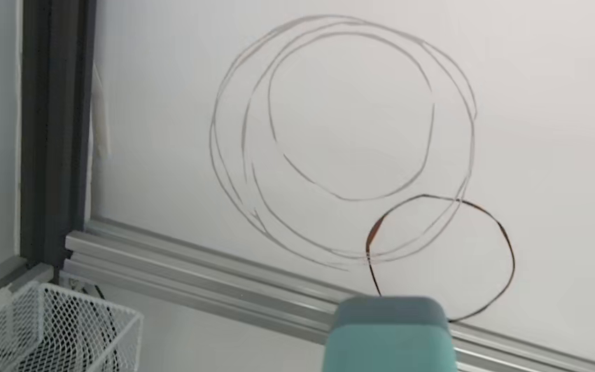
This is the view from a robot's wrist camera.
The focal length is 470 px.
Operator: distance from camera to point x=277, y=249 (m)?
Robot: Estimated at 0.403 m.
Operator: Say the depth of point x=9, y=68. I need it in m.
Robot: It's 0.342 m away.
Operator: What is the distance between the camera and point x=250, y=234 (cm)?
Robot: Approximately 40.4 cm.
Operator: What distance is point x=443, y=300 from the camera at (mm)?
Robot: About 383 mm from the camera.
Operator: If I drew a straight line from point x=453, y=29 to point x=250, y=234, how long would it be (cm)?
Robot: approx 22.1 cm
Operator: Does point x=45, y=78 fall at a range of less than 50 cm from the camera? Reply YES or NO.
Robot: YES.
